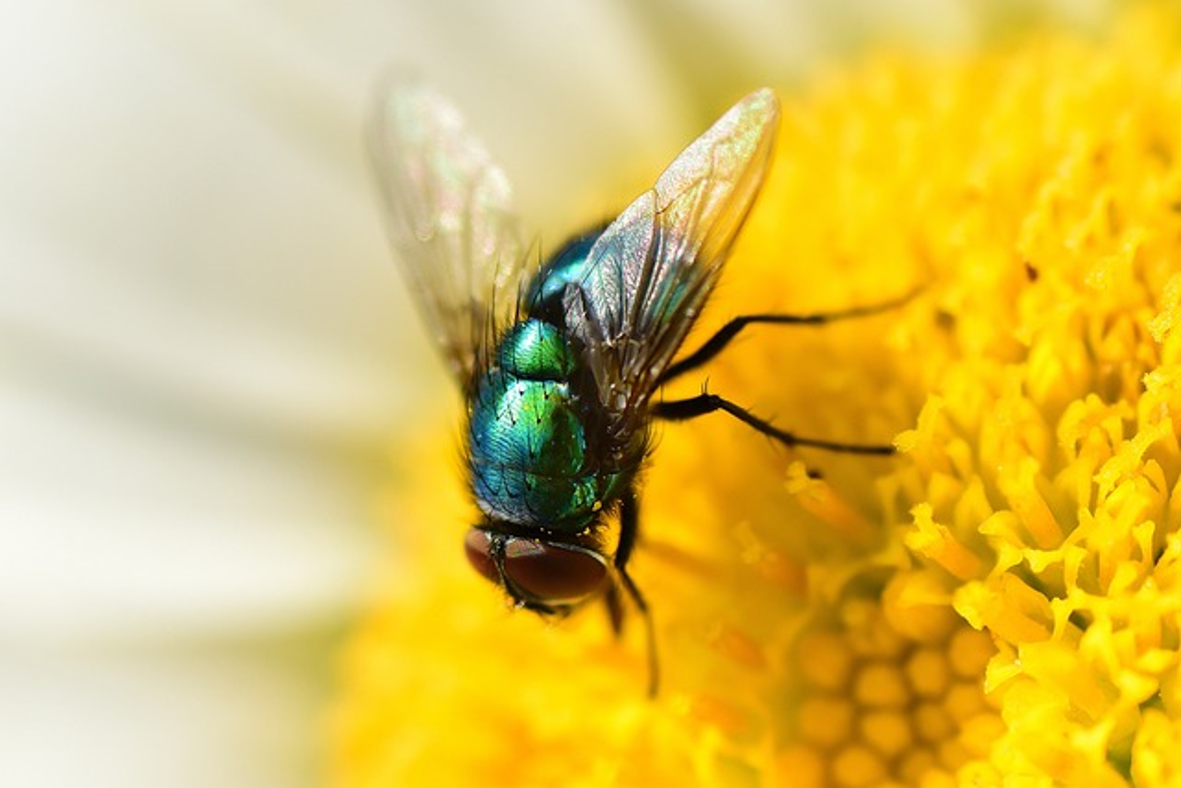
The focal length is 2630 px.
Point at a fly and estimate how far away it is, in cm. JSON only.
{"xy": [571, 336], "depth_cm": 5.0}
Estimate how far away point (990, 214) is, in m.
0.05
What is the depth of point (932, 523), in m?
0.05
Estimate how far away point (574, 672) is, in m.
0.06
